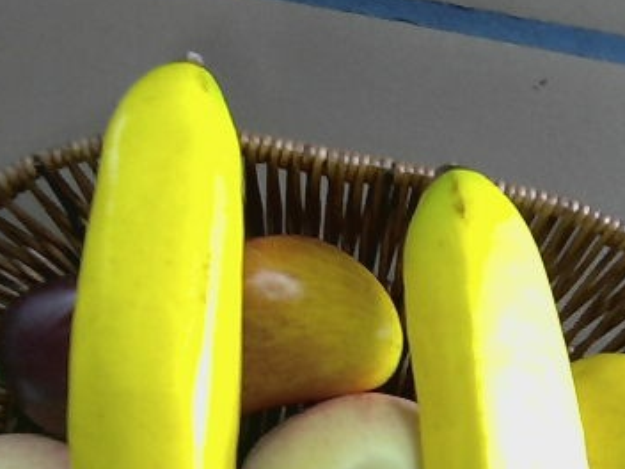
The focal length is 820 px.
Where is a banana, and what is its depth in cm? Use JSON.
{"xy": [155, 338], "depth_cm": 19.4}
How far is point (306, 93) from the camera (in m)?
0.29
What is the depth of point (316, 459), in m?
0.22
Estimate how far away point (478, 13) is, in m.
0.29
